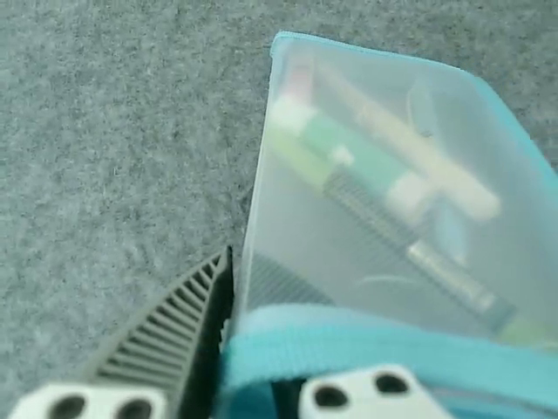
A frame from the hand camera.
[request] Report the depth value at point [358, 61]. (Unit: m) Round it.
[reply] 0.21 m.
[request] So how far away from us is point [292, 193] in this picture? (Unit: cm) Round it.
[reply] Approximately 18 cm.
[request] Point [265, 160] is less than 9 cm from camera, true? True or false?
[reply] False.
